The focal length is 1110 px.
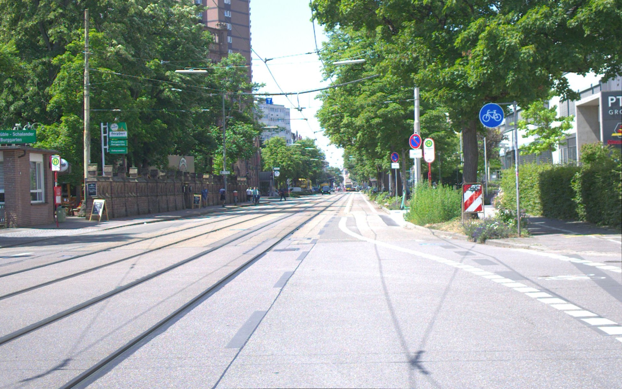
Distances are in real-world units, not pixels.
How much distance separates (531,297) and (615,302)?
117 centimetres

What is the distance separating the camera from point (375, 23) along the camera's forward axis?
1489 inches

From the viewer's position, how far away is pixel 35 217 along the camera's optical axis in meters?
48.2

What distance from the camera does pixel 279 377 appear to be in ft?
28.5

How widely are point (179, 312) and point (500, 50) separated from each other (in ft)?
47.1

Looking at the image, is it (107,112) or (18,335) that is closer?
(18,335)

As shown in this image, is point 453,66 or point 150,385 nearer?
point 150,385

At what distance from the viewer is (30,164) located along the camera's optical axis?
47583mm

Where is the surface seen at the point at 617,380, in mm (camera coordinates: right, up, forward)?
(2282, -1394, 8206)

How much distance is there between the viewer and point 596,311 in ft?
40.8

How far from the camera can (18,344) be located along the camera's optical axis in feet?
37.0

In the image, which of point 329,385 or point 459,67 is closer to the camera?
point 329,385

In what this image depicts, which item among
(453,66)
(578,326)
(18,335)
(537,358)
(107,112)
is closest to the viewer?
(537,358)

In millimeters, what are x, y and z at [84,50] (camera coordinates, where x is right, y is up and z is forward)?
(-12565, 7759, 62028)

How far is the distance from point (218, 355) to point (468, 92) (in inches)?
731

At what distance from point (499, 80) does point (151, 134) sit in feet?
169

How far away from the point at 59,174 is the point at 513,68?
31018 millimetres

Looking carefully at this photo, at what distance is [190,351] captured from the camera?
10.3 metres

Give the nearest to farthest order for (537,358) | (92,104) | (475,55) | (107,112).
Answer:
(537,358), (475,55), (92,104), (107,112)

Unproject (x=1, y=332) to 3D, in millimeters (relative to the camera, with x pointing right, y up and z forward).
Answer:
(-3388, -1549, 12249)

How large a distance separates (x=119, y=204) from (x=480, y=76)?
35610mm

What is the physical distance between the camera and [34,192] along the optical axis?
4819 cm

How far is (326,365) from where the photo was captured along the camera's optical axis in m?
9.11
